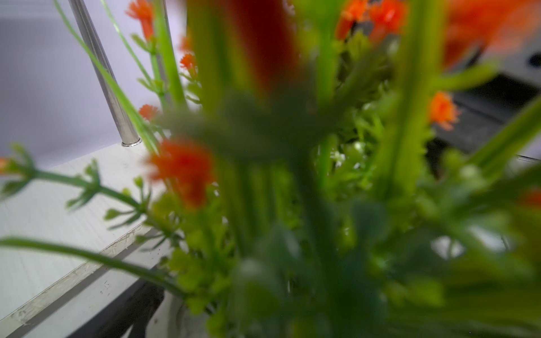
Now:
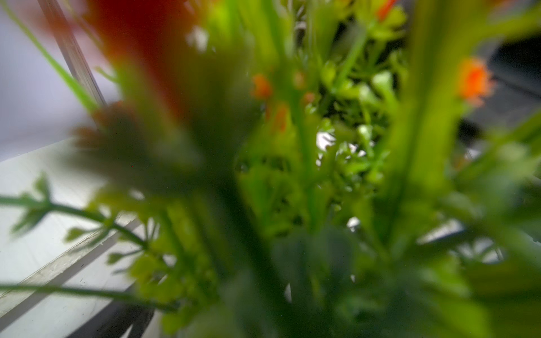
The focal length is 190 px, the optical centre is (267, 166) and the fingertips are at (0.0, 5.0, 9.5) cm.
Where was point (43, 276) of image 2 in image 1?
[77, 275]
